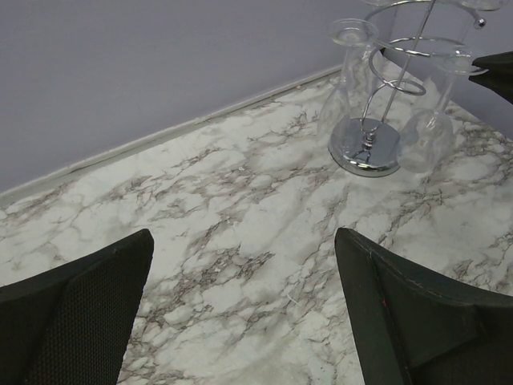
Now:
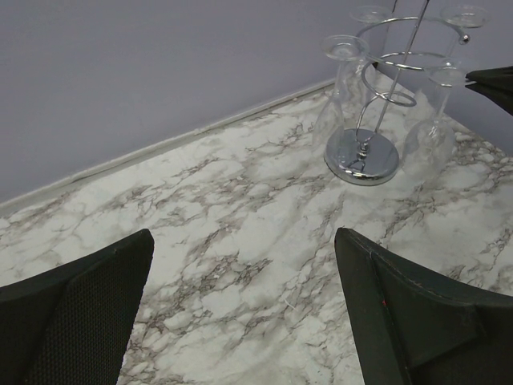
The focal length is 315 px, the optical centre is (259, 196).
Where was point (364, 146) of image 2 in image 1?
[370, 136]
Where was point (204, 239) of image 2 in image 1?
[205, 231]
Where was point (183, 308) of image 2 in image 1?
[184, 302]
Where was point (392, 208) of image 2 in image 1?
[398, 200]
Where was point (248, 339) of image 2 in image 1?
[249, 334]
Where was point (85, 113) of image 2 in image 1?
[81, 101]
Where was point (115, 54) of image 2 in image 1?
[112, 39]
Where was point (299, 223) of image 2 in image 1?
[302, 215]
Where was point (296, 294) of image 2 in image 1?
[299, 289]
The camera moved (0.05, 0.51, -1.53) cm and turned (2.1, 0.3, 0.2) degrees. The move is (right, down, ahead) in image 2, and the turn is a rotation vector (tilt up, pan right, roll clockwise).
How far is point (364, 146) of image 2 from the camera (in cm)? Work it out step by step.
Match in image 1: (370, 136)
Lens distortion: small
With the camera's turn undone = (370, 136) rotated by (-2.1, -0.3, -0.2) degrees = (367, 148)
Disparity in x = 367 - 364 = 3 px, too small to triangulate
Depth ≈ 61.3 cm
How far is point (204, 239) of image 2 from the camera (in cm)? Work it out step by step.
Match in image 1: (205, 231)
Lens distortion: small
With the camera's turn undone = (205, 231) rotated by (-2.1, -0.3, -0.2) degrees = (203, 243)
Disparity in y = 243 - 239 = 4 px, too small to triangulate
Depth ≈ 53.1 cm
